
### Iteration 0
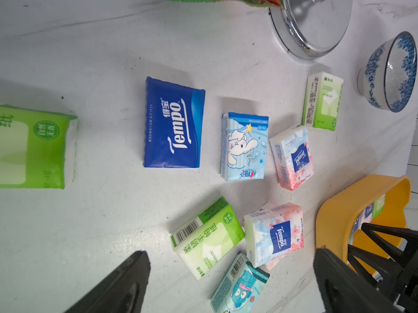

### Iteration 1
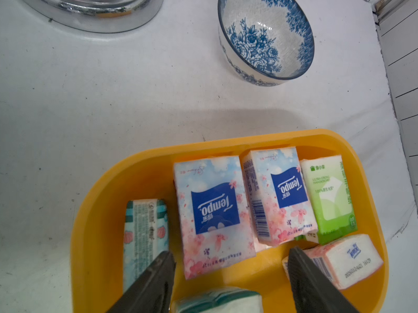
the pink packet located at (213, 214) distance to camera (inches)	4.8
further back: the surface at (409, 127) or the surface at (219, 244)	surface at (409, 127)
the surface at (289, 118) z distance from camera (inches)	8.9
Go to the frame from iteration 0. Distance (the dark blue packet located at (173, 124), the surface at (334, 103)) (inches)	9.3
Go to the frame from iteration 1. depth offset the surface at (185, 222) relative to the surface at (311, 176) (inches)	-1.3
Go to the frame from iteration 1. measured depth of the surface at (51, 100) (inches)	6.4
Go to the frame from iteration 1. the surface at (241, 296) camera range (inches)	4.7
